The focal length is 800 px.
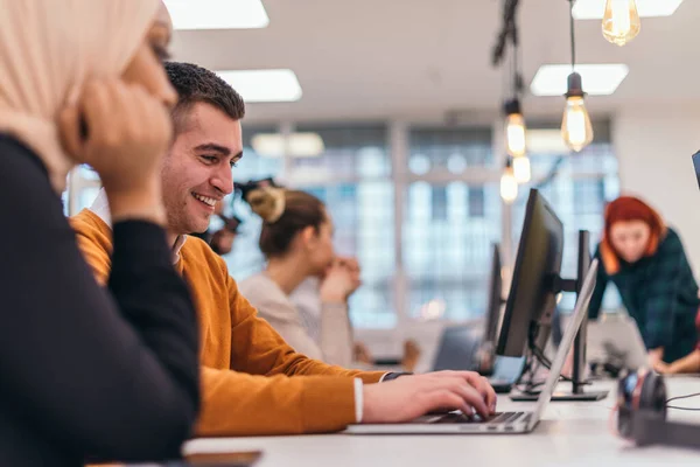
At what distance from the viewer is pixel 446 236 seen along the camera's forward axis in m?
7.96

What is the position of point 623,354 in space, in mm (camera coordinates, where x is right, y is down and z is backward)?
(1079, 476, -3158)

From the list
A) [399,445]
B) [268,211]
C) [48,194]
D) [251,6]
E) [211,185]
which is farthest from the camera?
[251,6]

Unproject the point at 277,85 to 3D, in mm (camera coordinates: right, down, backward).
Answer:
(-627, -1270, -6891)

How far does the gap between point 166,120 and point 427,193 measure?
7465 mm

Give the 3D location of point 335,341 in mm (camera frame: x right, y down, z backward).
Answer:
(-55, 410, -3045)

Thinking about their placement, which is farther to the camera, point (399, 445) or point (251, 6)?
point (251, 6)

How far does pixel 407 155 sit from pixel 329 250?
201 inches

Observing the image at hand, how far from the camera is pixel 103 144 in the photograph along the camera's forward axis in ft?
2.12

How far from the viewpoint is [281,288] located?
301 centimetres

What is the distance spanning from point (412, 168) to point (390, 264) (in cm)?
100

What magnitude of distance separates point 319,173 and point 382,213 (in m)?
0.75

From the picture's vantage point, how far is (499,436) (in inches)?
41.4

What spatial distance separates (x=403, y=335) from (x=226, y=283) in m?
6.43

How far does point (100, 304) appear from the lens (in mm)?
586

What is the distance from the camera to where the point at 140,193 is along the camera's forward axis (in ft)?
2.22

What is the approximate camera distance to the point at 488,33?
5648mm

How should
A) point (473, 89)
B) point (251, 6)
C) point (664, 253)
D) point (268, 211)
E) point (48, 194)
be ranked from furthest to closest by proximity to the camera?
point (473, 89)
point (251, 6)
point (664, 253)
point (268, 211)
point (48, 194)

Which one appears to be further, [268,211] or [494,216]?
[494,216]

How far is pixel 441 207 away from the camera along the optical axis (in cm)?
805

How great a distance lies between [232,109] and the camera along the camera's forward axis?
4.96ft

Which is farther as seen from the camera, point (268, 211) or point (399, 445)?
point (268, 211)

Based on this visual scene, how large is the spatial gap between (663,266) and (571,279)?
207 cm
